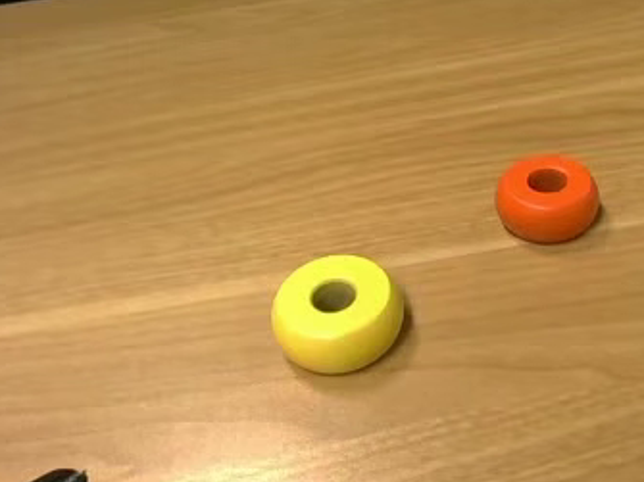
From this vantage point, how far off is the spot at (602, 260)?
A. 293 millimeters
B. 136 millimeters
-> A. 293 millimeters
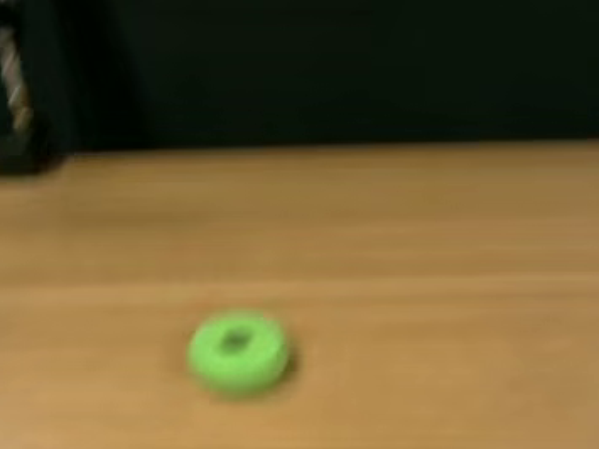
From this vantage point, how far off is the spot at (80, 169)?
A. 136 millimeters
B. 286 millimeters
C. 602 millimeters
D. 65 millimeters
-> C. 602 millimeters
